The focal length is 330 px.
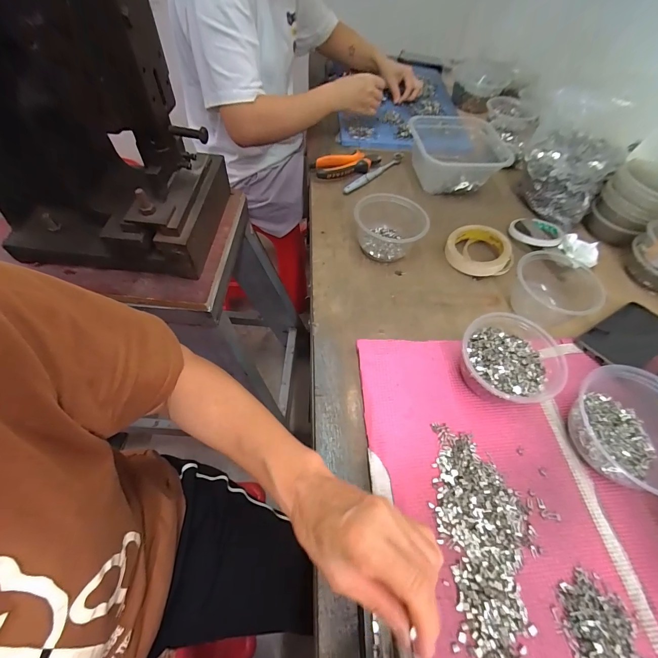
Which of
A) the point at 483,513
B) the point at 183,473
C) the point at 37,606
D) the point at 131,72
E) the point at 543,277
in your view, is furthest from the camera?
the point at 543,277

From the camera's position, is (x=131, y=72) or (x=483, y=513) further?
(x=131, y=72)

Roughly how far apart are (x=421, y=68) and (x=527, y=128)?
1.331 feet

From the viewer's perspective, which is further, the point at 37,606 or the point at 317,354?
the point at 317,354

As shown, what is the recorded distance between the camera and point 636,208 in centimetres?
51.8

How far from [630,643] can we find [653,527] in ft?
0.38

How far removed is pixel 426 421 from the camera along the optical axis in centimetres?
37.8

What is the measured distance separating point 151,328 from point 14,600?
0.21 m

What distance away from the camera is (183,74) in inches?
28.47

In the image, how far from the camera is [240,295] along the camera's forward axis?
119.1 centimetres

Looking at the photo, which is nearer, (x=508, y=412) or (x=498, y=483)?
(x=498, y=483)

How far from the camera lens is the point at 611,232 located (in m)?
0.57

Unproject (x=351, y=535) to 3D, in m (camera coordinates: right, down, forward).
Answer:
(0.015, 0.137, 0.216)

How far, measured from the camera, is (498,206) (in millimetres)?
648

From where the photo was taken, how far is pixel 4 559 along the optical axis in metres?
0.19

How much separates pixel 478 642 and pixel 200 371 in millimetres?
352

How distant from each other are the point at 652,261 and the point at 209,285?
2.286ft

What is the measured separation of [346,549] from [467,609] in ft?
0.53

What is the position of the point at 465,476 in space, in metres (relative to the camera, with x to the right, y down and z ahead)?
(0.143, 0.154, 0.340)

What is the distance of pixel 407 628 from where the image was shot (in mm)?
221

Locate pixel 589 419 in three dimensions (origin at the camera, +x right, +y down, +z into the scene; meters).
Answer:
(0.296, 0.103, 0.369)

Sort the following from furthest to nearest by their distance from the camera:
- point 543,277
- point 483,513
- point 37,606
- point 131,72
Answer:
point 543,277
point 131,72
point 483,513
point 37,606

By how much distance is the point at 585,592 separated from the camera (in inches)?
11.51
